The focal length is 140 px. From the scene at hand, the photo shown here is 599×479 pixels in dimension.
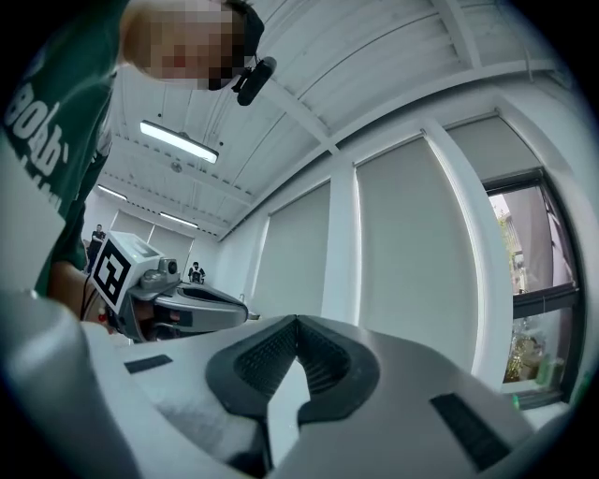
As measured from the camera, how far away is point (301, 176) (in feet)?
5.66

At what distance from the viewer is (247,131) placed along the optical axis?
1341 millimetres

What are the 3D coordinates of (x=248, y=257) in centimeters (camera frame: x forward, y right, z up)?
(213.7, -80.8, -24.7)

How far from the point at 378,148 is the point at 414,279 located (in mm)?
1171

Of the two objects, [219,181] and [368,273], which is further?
[219,181]

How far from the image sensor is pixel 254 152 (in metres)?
1.62

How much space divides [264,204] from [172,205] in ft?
8.28

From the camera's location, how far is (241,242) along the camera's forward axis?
262.9 cm

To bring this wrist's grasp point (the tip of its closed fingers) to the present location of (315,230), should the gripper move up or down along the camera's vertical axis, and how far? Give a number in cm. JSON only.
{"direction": "up", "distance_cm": 17.0}

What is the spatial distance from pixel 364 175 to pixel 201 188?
2.77 m

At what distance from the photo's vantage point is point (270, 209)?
2.28 m

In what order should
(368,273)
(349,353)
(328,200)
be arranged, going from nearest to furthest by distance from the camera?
(349,353)
(368,273)
(328,200)

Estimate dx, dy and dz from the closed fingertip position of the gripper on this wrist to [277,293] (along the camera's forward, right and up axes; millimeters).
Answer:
(1456, -252, -537)

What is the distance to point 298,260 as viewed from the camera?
1.49m

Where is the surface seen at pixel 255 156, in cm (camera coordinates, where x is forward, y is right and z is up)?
(168.0, -58.9, 114.2)

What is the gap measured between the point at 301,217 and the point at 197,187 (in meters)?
2.23

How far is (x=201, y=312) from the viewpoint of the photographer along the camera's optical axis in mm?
119

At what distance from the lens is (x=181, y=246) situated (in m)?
3.81

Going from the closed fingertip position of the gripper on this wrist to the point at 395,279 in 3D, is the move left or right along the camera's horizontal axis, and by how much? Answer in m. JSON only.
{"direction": "right", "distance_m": 0.610}

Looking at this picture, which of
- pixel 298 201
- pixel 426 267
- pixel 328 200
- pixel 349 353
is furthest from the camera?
pixel 298 201

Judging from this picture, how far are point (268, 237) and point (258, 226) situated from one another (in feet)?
0.83

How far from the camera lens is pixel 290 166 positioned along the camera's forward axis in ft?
5.52

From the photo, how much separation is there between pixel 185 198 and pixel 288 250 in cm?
284.8

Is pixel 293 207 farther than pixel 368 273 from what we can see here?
Yes

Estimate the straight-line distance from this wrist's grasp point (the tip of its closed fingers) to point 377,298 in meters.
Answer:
0.94

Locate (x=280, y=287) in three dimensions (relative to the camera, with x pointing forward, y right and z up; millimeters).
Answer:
(1559, -225, -520)

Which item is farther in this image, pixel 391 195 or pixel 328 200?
pixel 328 200
